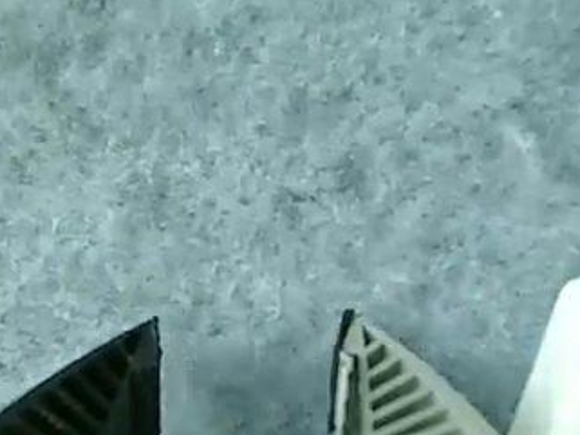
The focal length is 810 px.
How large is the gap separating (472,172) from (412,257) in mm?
15

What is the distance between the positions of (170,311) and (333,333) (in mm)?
27

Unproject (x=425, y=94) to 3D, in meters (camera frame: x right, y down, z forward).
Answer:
(0.020, -0.018, 0.124)

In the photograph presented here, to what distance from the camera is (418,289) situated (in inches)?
5.07

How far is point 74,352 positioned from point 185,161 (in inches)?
1.50

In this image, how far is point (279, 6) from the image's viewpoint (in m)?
0.12

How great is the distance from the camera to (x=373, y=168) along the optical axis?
0.416ft

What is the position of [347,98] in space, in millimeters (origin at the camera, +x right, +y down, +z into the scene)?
(9, -18, 125)

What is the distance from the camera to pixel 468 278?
0.13m

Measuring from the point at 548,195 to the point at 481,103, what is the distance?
0.055 feet

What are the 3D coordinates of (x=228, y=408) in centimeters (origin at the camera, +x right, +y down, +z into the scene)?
(-1.0, 3.2, 13.4)

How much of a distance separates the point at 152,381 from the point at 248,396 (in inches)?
0.84

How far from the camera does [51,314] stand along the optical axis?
0.13 metres

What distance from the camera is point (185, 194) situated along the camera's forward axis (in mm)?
129

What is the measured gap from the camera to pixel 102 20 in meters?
0.13

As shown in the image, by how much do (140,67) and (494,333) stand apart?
6.8cm

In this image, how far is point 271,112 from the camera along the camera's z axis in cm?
12.6

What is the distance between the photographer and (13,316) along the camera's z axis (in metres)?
0.14
